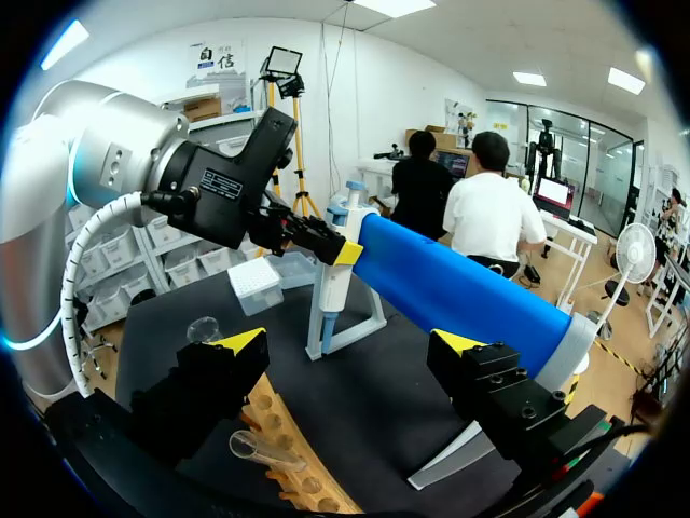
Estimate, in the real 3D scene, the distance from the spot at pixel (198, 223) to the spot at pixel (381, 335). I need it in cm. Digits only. 37.2
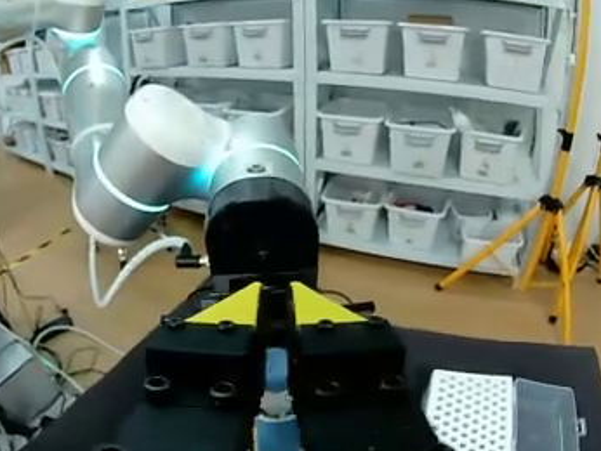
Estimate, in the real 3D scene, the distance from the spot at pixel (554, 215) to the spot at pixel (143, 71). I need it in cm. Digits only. 223.0
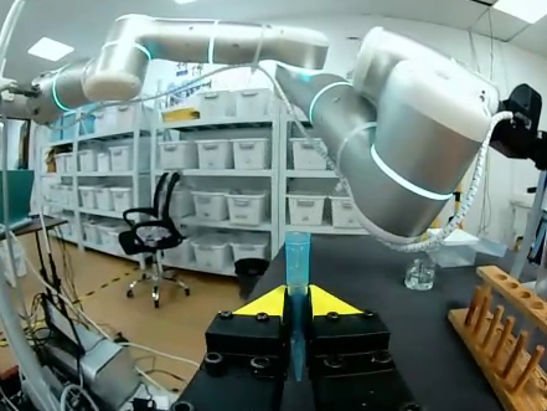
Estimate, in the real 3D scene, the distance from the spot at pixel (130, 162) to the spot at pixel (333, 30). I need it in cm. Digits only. 240.8
